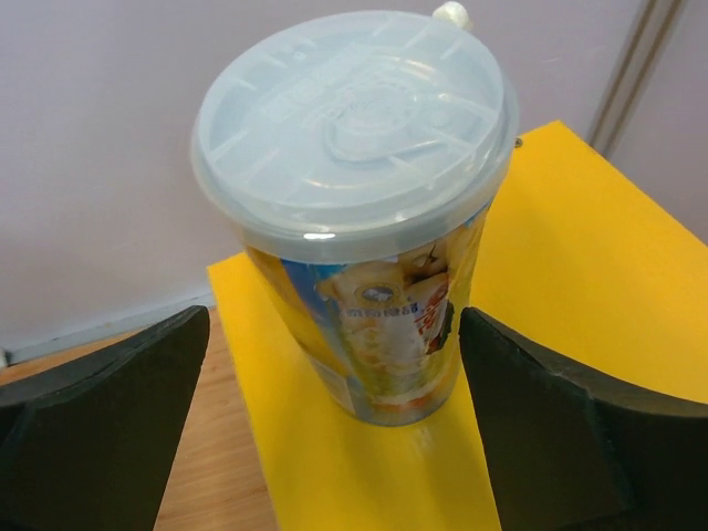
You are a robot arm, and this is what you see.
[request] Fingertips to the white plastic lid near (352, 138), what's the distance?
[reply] The gap is 8.2 centimetres.
